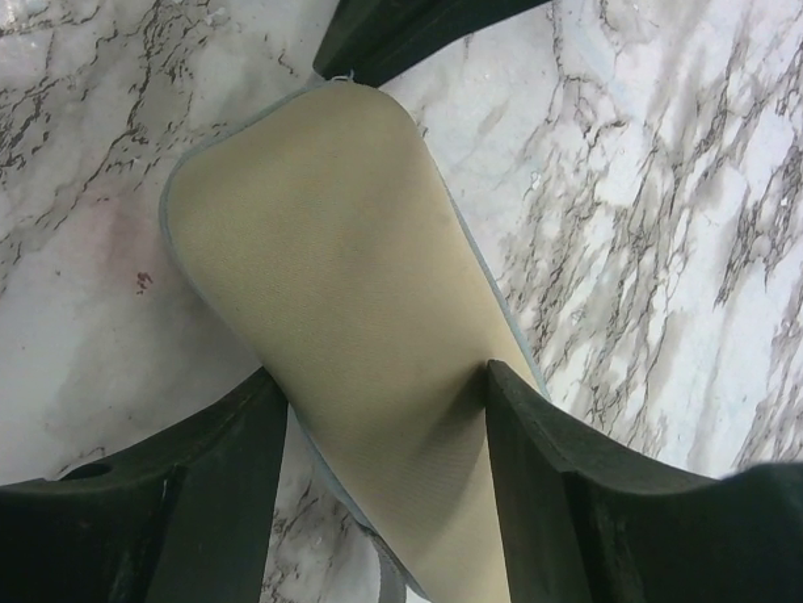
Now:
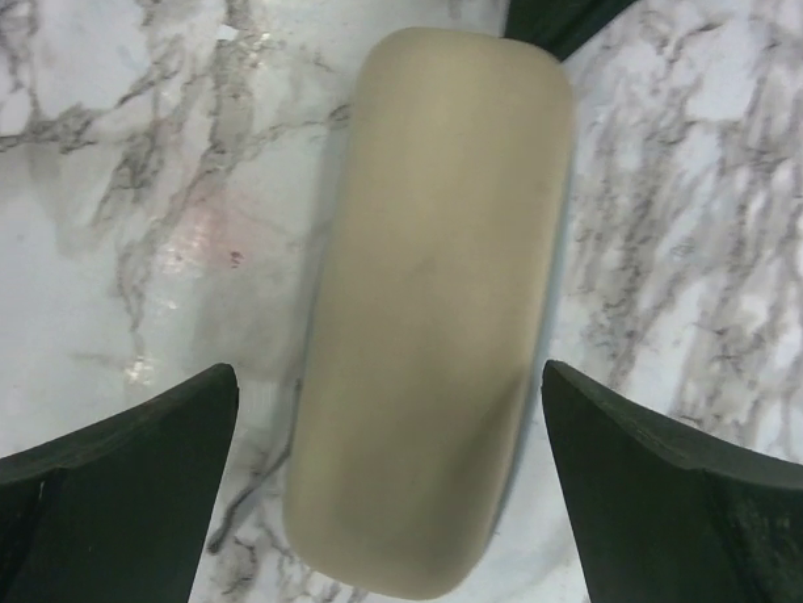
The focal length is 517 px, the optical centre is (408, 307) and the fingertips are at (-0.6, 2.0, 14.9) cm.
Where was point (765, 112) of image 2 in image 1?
[643, 204]
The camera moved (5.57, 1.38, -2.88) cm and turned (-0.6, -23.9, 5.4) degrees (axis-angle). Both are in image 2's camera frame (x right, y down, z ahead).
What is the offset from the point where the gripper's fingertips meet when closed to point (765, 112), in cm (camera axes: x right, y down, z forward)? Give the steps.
Match in image 1: (643, 204)
Lens distortion: small
Without the rotation = (643, 204) rotated by (0.6, 23.9, -5.4) degrees = (972, 117)
Disparity in x = 972 - 765 = 207 px
Pixels from centre = 972 - 408 = 564 px
Depth = (focal length * move right - pixels from centre * move ahead) / disparity = (517 * 5.57 - 564 * (-2.88)) / 207 = (2879.69 - (-1624.32)) / 207 = 4504.01 / 207 = 21.8 cm
Right of the camera ~ 15.3 cm
Down from the camera ~ -8.3 cm
Offset = (right, down, depth) - fingertips = (15.3, -8.3, 21.8) - (-0.6, 2.0, 14.9) = (15.9, -10.3, 6.9) cm
Between the fingers? no
